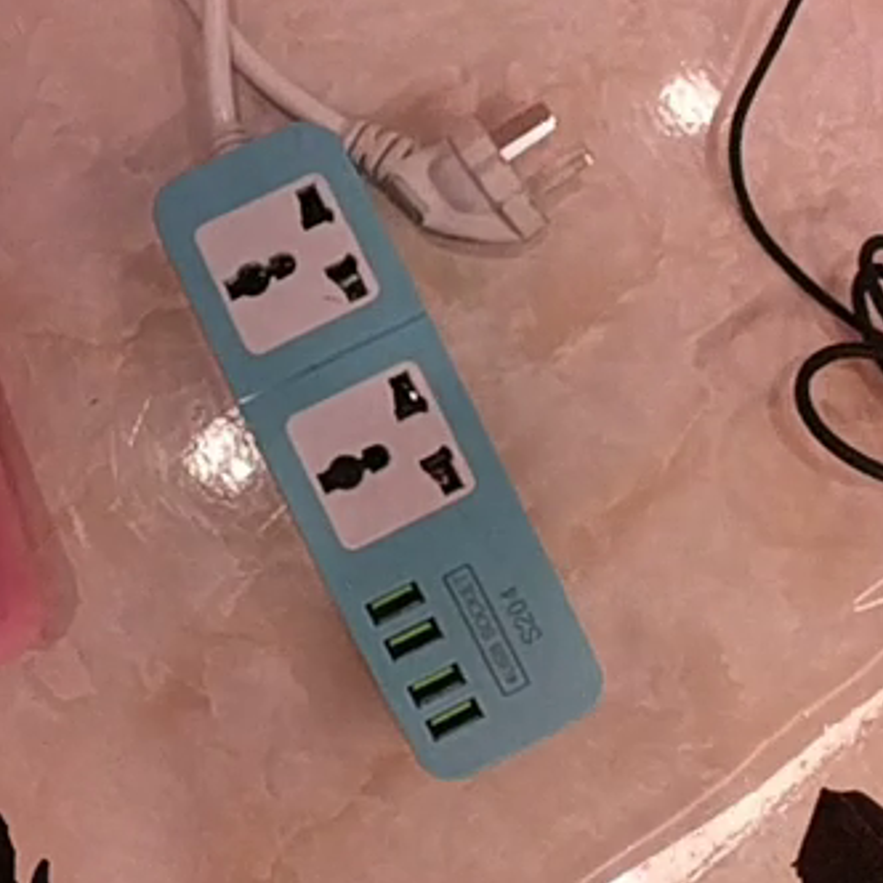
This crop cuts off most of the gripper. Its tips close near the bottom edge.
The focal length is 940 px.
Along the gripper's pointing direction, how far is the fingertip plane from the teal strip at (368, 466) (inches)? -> Approx. 5 inches.
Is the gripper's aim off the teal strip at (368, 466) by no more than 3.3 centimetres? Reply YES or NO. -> YES
